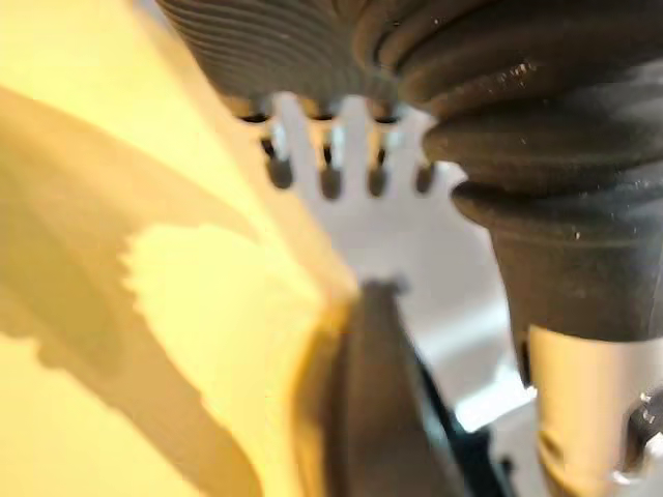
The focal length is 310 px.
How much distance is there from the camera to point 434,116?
0.191 ft

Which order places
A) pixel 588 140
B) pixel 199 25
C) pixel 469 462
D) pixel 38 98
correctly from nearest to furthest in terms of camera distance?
pixel 588 140, pixel 199 25, pixel 469 462, pixel 38 98

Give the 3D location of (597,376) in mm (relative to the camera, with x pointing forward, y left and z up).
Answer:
(57, -47, -21)

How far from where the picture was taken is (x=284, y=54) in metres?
0.067

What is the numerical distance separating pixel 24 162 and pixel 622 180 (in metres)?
0.218

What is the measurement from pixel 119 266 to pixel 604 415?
18.6 cm

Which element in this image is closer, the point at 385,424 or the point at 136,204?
the point at 385,424

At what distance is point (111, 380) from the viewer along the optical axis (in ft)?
0.439

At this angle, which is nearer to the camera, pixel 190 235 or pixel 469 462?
pixel 469 462

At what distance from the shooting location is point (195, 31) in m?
0.064

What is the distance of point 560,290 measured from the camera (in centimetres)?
5.5

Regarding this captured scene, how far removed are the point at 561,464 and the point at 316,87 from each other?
10.5 cm

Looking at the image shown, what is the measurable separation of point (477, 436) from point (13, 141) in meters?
0.239

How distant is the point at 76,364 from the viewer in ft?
0.423

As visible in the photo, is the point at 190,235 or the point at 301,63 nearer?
the point at 301,63

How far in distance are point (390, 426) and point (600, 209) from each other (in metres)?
0.060

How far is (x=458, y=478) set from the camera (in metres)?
0.069

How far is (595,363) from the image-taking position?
0.056 metres

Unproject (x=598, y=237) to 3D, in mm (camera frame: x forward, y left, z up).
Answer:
(46, -38, 3)

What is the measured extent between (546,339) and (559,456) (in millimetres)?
29

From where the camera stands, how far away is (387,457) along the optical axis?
69 millimetres

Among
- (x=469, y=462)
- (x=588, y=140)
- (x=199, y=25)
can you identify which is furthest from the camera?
(x=469, y=462)

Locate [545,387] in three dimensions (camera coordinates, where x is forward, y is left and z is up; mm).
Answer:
(65, -43, -27)
